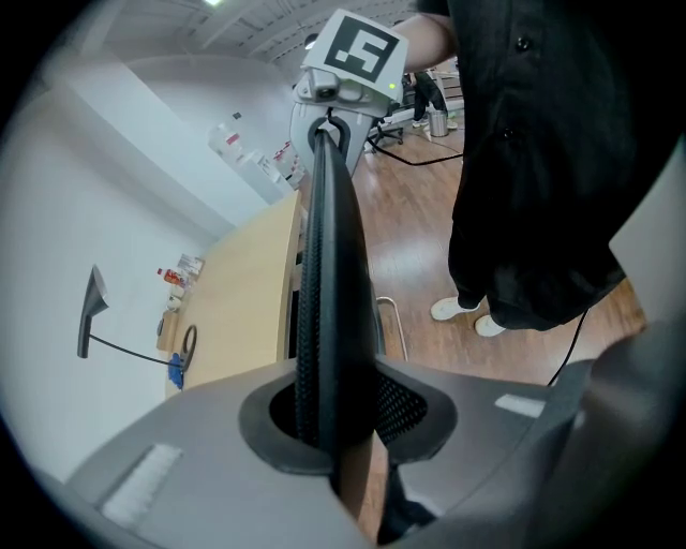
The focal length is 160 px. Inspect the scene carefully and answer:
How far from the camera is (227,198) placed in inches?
42.97

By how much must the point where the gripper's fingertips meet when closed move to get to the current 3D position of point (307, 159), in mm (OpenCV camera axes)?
(-50, -186, 52)

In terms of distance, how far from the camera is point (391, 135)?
5.617 feet

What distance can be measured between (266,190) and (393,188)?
142.3 centimetres

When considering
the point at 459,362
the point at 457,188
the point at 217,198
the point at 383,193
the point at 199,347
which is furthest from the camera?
the point at 383,193

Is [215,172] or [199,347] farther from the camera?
[215,172]

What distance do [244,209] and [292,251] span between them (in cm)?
118.9

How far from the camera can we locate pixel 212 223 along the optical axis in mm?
1039

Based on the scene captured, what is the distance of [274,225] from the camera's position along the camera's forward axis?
543 mm

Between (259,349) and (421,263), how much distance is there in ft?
3.402

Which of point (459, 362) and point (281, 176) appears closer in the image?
point (459, 362)

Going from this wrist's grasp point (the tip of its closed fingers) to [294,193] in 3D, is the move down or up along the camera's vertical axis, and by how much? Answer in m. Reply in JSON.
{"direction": "up", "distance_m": 0.373}

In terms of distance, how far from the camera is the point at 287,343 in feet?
1.152

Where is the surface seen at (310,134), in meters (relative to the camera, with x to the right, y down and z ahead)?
(-0.035, -0.148, 0.139)

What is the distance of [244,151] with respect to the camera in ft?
4.394

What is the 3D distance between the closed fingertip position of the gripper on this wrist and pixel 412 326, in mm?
933

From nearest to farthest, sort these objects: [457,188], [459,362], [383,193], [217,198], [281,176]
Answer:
1. [459,362]
2. [217,198]
3. [457,188]
4. [383,193]
5. [281,176]

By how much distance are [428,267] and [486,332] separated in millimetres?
534

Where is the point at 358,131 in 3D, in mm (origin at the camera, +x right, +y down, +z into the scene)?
(17, -159, 146)

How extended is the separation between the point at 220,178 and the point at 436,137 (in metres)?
2.466

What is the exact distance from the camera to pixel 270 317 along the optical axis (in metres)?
0.366

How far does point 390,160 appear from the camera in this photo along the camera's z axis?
1639 millimetres

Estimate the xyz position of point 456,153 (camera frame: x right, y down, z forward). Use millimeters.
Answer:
(1223, -1288, 1287)

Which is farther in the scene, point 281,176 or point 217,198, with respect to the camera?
point 281,176

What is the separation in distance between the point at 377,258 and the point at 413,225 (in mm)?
389

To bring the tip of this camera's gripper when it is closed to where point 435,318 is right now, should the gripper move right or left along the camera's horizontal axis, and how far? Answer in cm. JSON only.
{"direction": "right", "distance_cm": 53.8}

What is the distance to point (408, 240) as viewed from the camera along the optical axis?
1134 mm
